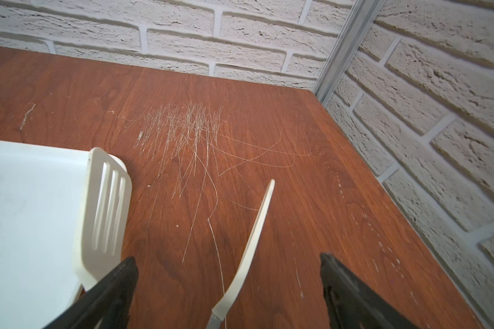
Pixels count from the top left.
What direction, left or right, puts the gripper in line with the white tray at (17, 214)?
left
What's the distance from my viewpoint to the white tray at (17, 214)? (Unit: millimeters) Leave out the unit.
151
